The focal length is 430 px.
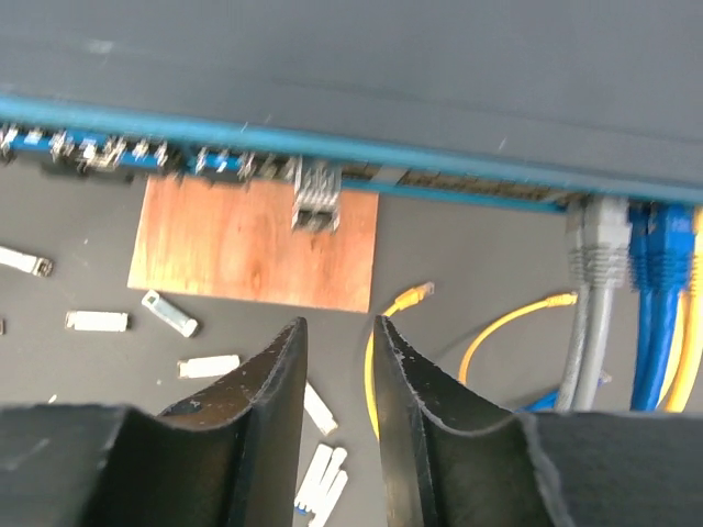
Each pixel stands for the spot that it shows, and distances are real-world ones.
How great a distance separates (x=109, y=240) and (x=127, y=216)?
1.11 inches

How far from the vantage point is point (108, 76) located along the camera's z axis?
0.118 m

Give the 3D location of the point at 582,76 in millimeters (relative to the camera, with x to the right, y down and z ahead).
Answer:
(78, -64, 143)

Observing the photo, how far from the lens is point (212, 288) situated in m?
0.395

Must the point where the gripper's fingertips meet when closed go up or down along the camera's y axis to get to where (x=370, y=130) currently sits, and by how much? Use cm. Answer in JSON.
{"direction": "up", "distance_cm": 6.2}

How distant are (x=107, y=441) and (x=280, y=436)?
56 millimetres

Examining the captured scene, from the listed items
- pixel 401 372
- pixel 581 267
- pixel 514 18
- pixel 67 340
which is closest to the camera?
pixel 401 372

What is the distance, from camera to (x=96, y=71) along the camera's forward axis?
118 mm

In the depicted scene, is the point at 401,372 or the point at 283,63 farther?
the point at 283,63

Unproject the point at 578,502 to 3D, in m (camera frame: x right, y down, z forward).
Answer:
(0.016, 0.017, 0.031)

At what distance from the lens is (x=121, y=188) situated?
40.9cm

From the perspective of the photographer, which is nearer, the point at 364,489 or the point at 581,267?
the point at 581,267

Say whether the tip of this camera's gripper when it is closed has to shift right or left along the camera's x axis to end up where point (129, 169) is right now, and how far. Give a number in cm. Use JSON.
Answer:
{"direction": "left", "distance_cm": 6.5}

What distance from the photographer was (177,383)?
0.388 metres

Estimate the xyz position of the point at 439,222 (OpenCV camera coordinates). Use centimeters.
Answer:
(9.1, -4.6, 44.5)

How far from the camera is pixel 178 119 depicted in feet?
0.398

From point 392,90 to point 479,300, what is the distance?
0.338 metres

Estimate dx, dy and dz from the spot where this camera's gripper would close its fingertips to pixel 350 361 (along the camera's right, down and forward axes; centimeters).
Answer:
(0.3, 7.0, 26.1)

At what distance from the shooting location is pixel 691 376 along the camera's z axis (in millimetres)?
168

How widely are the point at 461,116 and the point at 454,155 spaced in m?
0.013

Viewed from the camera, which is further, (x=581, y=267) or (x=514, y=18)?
(x=581, y=267)

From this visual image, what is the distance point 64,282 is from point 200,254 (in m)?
0.125

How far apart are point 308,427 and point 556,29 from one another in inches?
14.08

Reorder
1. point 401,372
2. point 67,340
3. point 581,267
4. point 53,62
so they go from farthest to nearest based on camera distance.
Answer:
point 67,340, point 581,267, point 53,62, point 401,372

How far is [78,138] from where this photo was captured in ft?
0.406

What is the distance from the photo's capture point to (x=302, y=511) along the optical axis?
378 millimetres

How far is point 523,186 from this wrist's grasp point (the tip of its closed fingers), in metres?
0.083
